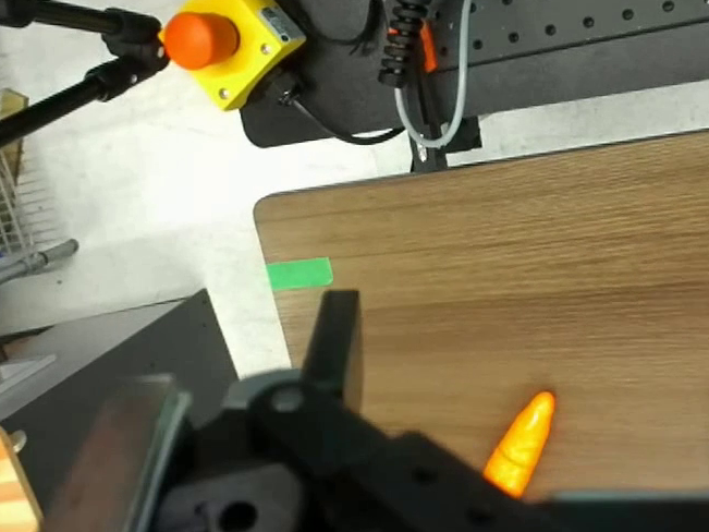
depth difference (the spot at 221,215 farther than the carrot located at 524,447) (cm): 93.9
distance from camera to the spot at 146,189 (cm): 161.5
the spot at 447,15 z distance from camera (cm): 53.9
